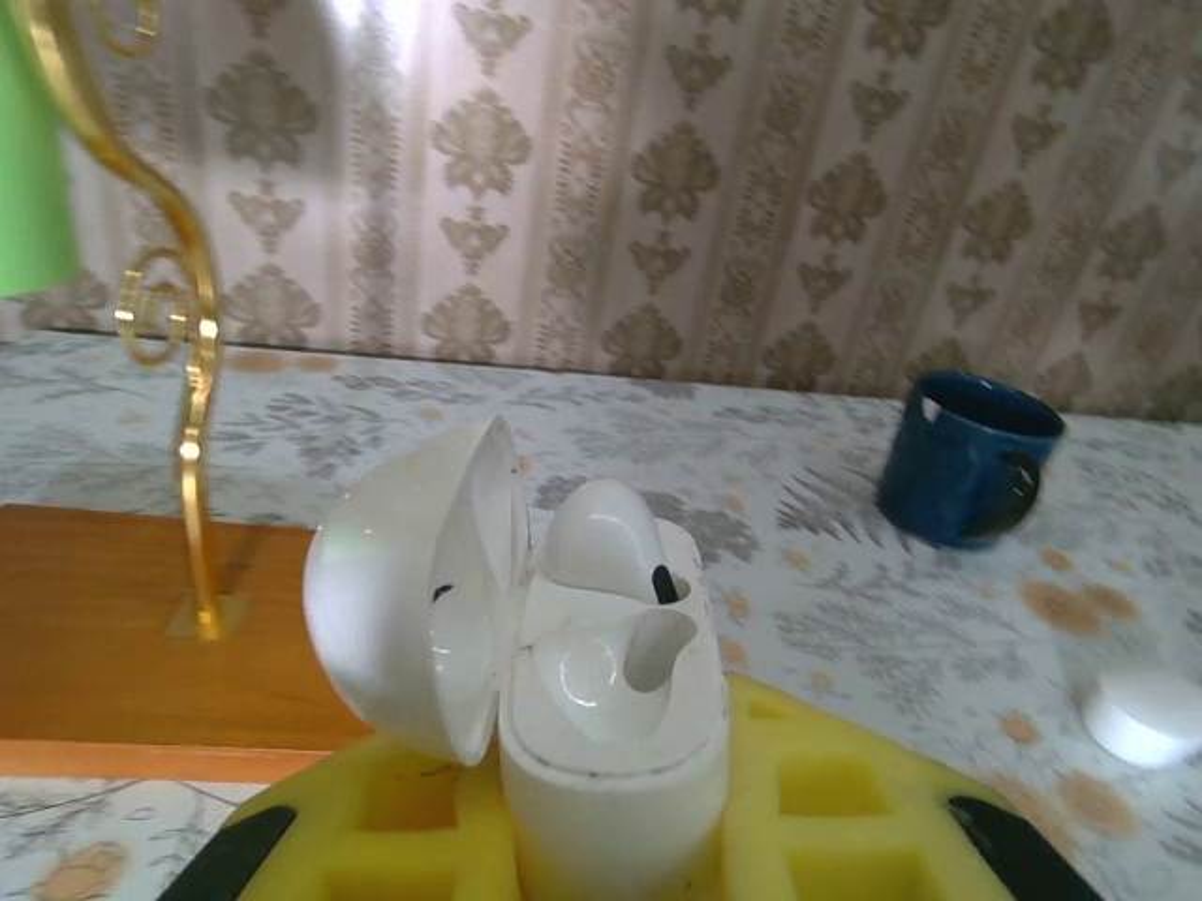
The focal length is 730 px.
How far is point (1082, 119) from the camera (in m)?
0.572
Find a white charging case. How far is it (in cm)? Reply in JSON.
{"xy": [611, 789], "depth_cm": 5.5}
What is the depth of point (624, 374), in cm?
61.4
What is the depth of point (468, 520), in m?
0.072
